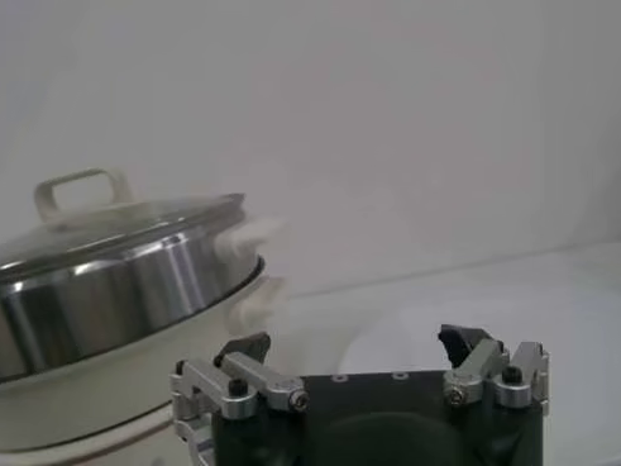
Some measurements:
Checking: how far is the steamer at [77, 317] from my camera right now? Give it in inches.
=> 11.6 in.
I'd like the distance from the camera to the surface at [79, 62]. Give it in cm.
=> 72.2 cm, roughly.
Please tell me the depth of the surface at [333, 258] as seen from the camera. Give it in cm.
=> The camera is 74.9 cm from the surface at [333, 258].
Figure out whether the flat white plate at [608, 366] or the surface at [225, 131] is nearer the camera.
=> the flat white plate at [608, 366]
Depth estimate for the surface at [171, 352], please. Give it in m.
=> Somewhere near 0.320 m.
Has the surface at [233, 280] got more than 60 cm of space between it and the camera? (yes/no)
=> no
